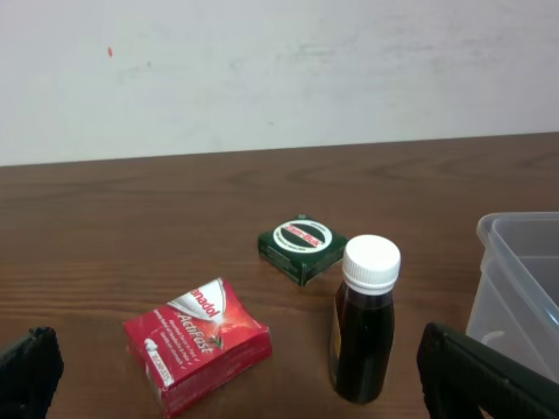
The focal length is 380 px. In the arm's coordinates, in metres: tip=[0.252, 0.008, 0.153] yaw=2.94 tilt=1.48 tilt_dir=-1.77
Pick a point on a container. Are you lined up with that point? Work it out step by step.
Container: pixel (536, 306)
Going straight down, the gripper lands: below the picture
Offset right in the picture ≈ 0.163 m
Offset up in the picture ≈ 0.084 m
Picture right, in the arm's axes = (cos(yaw), sin(yaw)) = (cos(2.94), sin(2.94)) = (-0.980, 0.200)
Picture up, in the arm's axes = (-sin(yaw), cos(yaw)) = (-0.200, -0.980)
Move = offset right × picture right + offset up × picture up = 0.163 × (-0.980, 0.200) + 0.084 × (-0.200, -0.980) = (-0.177, -0.050) m
Target = tip + move = (0.252, 0.008) + (-0.177, -0.050) = (0.075, -0.042) m
Distance to move = √((-0.177)² + (-0.050)²) = 0.184 m
Lined up (within 0.02 m)? 0.184 ≥ 0.02, so no
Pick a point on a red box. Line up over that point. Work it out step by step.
Red box: pixel (197, 339)
Going straight down, the gripper lands: below the picture
Offset right in the picture ≈ -0.030 m
Offset up in the picture ≈ 0.114 m
Picture right, in the arm's axes = (cos(yaw), sin(yaw)) = (cos(2.94), sin(2.94)) = (-0.980, 0.200)
Picture up, in the arm's axes = (-sin(yaw), cos(yaw)) = (-0.200, -0.980)
Move = offset right × picture right + offset up × picture up = -0.030 × (-0.980, 0.200) + 0.114 × (-0.200, -0.980) = (0.007, -0.118) m
Target = tip + move = (0.252, 0.008) + (0.007, -0.118) = (0.259, -0.110) m
Distance to move = √(0.007² + (-0.118)²) = 0.118 m
Lined up to begin with (within 0.02 m)? 0.118 ≥ 0.02, so no
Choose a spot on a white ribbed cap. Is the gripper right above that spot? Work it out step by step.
White ribbed cap: pixel (370, 254)
Going straight down, the gripper lands: below the picture
Offset right in the picture ≈ 0.074 m
Offset up in the picture ≈ 0.101 m
Picture right, in the arm's axes = (cos(yaw), sin(yaw)) = (cos(2.94), sin(2.94)) = (-0.980, 0.200)
Picture up, in the arm's axes = (-sin(yaw), cos(yaw)) = (-0.200, -0.980)
Move = offset right × picture right + offset up × picture up = 0.074 × (-0.980, 0.200) + 0.101 × (-0.200, -0.980) = (-0.093, -0.084) m
Target = tip + move = (0.252, 0.008) + (-0.093, -0.084) = (0.159, -0.076) m
Distance to move = √((-0.093)² + (-0.084)²) = 0.125 m
Lined up (within 0.02 m)? 0.125 ≥ 0.02, so no
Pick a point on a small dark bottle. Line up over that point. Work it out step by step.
Small dark bottle: pixel (362, 327)
Going straight down, the gripper lands: below the picture
Offset right in the picture ≈ 0.071 m
Offset up in the picture ≈ 0.087 m
Picture right, in the arm's axes = (cos(yaw), sin(yaw)) = (cos(2.94), sin(2.94)) = (-0.980, 0.200)
Picture up, in the arm's axes = (-sin(yaw), cos(yaw)) = (-0.200, -0.980)
Move = offset right × picture right + offset up × picture up = 0.071 × (-0.980, 0.200) + 0.087 × (-0.200, -0.980) = (-0.087, -0.071) m
Target = tip + move = (0.252, 0.008) + (-0.087, -0.071) = (0.165, -0.063) m
Distance to move = √((-0.087)² + (-0.071)²) = 0.112 m
Lined up to begin with (within 0.02 m)? 0.112 ≥ 0.02, so no
